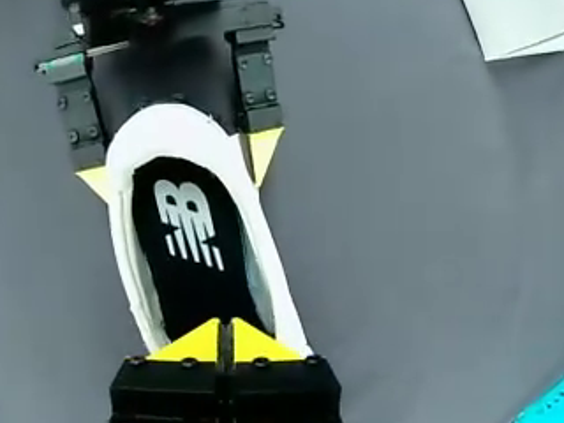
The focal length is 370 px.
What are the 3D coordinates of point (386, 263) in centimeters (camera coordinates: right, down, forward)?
(8.1, 4.0, 27.5)

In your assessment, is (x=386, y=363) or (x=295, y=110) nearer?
(x=295, y=110)

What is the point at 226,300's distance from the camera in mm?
218

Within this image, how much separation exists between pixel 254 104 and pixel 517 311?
1.054ft

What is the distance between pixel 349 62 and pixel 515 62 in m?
0.18

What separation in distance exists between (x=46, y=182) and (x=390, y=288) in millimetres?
268

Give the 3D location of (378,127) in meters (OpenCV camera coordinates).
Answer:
(0.072, -0.060, 0.264)

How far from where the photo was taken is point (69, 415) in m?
0.24

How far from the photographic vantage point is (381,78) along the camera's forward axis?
0.26m

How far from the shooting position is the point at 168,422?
72 millimetres

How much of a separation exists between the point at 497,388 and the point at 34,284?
17.74 inches

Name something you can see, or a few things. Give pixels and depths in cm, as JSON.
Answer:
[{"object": "black insole", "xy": [187, 230], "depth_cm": 20.9}]

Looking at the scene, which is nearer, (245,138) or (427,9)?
(245,138)

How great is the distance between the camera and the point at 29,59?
0.692 feet

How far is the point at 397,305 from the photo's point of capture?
0.28m

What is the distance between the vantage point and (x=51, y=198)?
0.737 ft

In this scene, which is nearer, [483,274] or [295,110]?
[295,110]

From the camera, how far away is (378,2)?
256 mm
